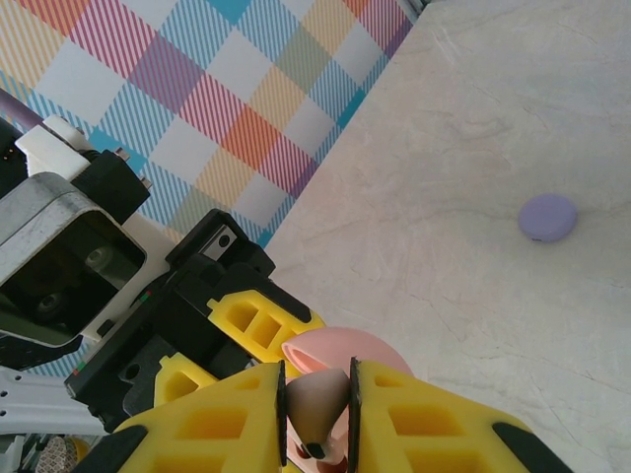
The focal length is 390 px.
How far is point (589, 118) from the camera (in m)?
0.40
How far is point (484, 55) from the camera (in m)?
0.56
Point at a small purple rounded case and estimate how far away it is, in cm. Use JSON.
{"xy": [549, 218], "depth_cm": 36.6}
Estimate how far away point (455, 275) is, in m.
0.43
